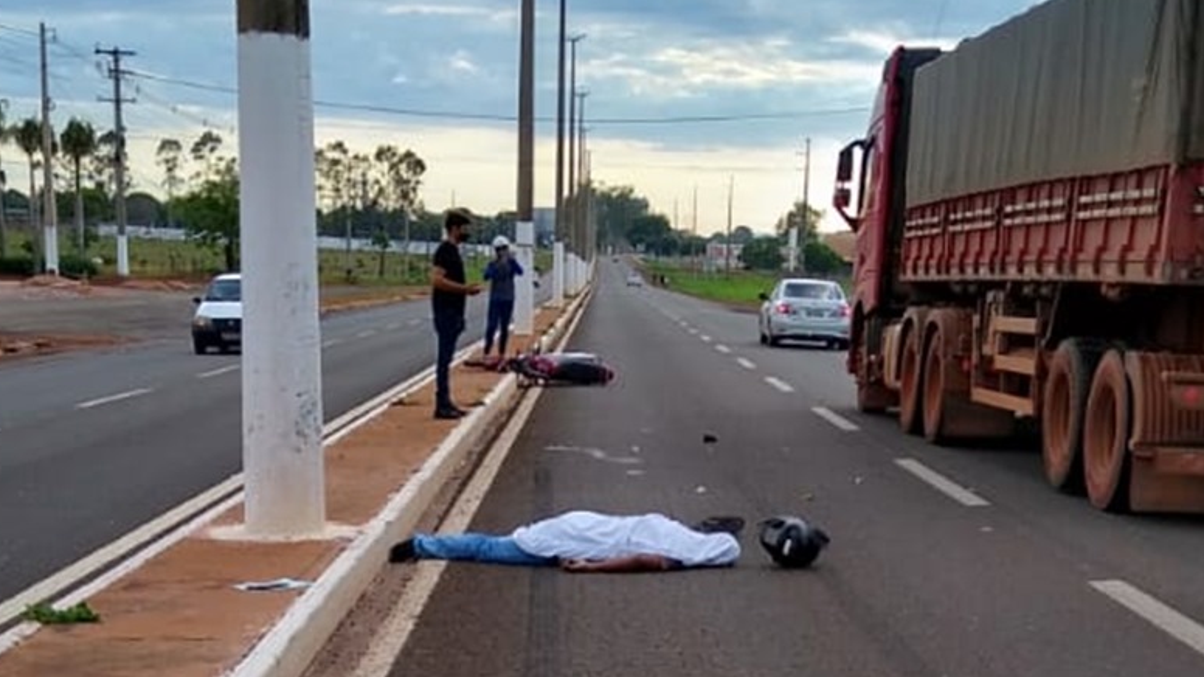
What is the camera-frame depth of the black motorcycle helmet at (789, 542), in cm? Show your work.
Opposite edges: (758, 542), (830, 542)
Actual span across the view ≈ 40.0 cm
Span in pixels = 830 - 758 = 72 px
Focal length ≈ 1590 px
Distance = focal length × actual span / span in pixels = 1590 × 40.0 / 72 = 883.3 cm
